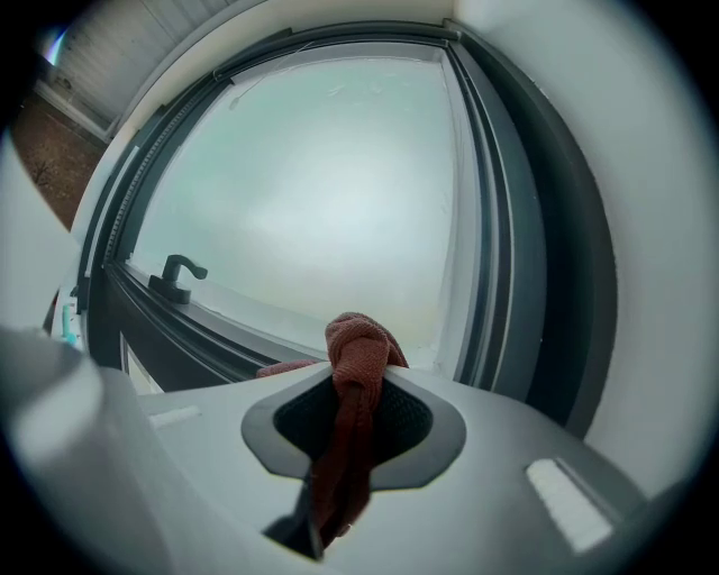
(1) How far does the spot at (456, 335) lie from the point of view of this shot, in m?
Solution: 0.13
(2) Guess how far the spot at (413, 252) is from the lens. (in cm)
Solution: 18
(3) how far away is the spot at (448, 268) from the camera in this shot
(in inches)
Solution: 7
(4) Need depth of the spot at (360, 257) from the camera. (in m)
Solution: 0.18
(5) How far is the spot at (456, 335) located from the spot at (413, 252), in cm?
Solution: 10
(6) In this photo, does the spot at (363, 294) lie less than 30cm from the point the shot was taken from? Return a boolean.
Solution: true
